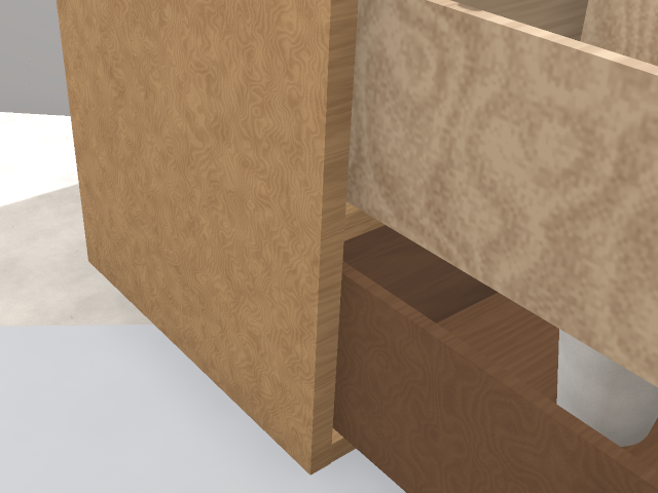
Of the surface at (335, 80) and the surface at (384, 465), the one nearer the lens is the surface at (335, 80).
From where the picture was taken, the surface at (283, 430) is about 51 cm away.
By my estimate, the surface at (244, 393) is 53 cm from the camera.
